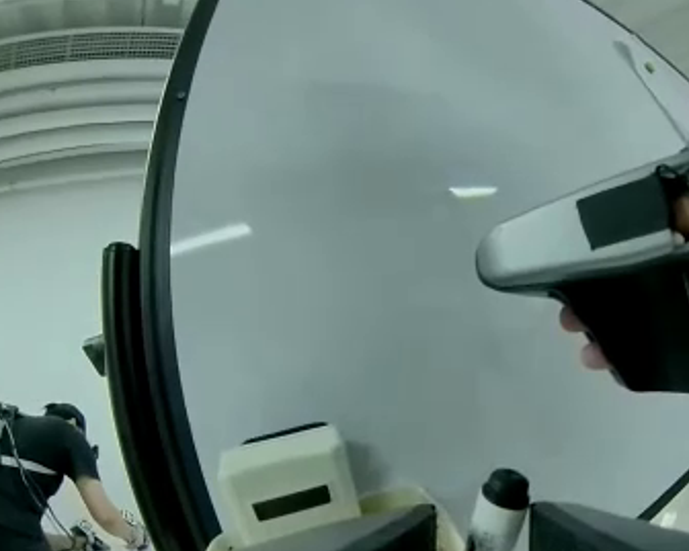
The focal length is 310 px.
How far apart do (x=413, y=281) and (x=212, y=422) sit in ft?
0.487

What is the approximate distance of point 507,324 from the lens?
20.3 centimetres

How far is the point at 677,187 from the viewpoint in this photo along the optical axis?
0.060 meters

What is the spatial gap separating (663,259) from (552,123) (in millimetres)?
295

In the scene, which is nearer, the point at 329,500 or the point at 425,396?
the point at 329,500

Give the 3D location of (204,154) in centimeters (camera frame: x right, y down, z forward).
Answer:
(-9.6, -8.0, 21.6)

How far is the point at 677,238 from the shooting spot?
5.8 centimetres

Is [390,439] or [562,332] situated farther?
[562,332]

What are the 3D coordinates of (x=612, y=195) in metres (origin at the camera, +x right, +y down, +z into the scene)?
(0.080, -0.031, 0.074)

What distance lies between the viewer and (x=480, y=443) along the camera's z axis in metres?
0.173

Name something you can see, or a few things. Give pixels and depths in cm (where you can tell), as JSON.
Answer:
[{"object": "box", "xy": [290, 482], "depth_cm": 10.9}, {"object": "person", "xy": [23, 504]}, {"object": "tray", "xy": [404, 504]}]

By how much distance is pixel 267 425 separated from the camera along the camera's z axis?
17.0cm

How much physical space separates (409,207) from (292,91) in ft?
0.423

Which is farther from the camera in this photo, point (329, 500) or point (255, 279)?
point (255, 279)

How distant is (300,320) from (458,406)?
115mm

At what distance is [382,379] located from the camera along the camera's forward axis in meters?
0.184

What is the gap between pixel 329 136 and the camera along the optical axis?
23.2cm

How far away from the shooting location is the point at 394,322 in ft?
0.643
